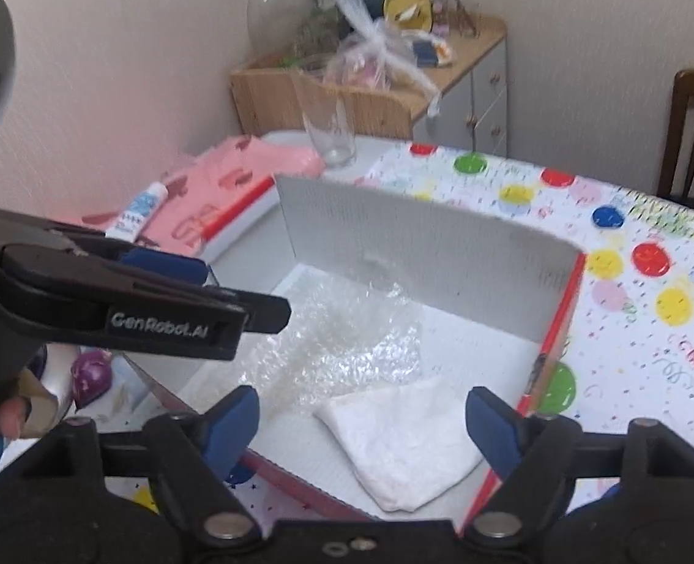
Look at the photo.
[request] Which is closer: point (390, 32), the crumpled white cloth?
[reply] Pretty sure it's the crumpled white cloth.
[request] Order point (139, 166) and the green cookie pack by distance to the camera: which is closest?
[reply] I can't find the green cookie pack in this picture.
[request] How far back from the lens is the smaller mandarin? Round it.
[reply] I can't see the smaller mandarin here.
